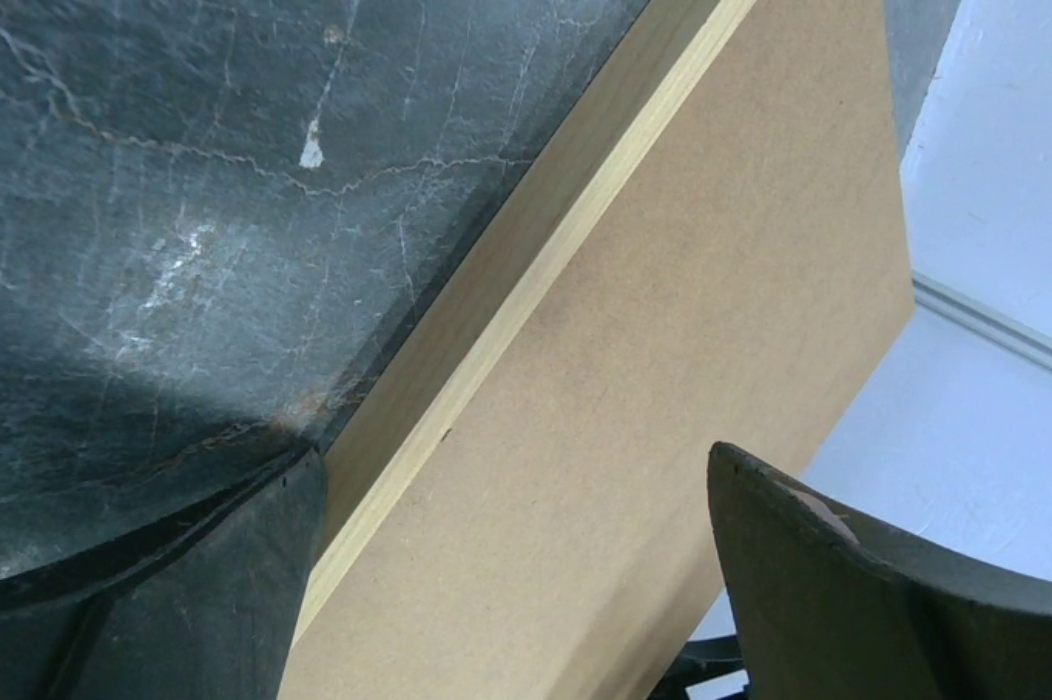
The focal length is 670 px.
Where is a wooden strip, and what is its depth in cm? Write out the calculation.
Pixel: (679, 34)
Opposite edges: (457, 271), (525, 320)
Size in the image = √((525 − 457)² + (320 − 271)²) = 84 px
Physical size ≈ 1.9 cm
Distance from the camera = focal length × physical size ÷ size in the image = 670 × 1.9 ÷ 84 = 15.2 cm
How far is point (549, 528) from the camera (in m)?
0.24
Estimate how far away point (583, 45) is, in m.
0.14
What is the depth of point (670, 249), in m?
0.21
